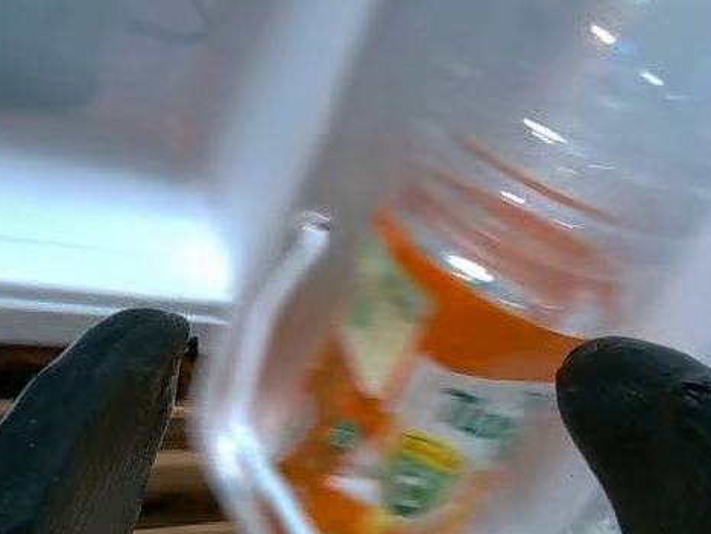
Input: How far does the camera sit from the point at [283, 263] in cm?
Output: 19.5
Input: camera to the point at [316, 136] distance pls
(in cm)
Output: 19.3
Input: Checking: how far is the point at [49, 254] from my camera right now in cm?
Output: 29.2
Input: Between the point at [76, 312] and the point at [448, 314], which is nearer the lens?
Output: point at [448, 314]
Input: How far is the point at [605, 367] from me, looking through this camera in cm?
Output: 8.9
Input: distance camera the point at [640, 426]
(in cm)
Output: 8.1
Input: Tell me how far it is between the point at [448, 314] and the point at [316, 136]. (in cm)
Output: 8.3
